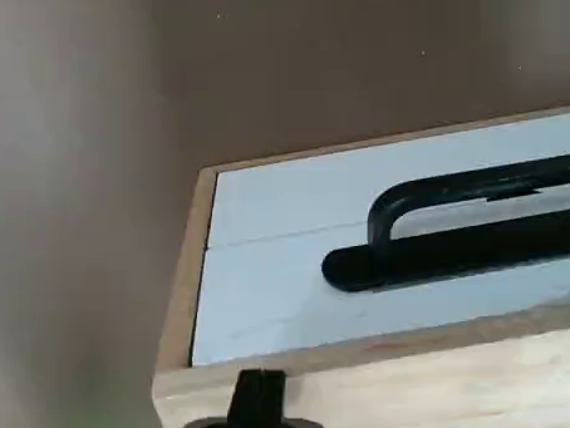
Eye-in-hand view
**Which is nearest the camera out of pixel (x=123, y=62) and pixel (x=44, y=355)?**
pixel (x=123, y=62)

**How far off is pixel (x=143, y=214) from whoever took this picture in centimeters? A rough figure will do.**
35 centimetres

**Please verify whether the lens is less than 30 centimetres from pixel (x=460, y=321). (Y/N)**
Y

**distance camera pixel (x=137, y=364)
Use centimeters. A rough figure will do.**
41 centimetres

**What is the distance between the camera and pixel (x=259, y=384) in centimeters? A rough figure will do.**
14 centimetres

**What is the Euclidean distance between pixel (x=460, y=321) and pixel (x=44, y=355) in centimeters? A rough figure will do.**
37 centimetres

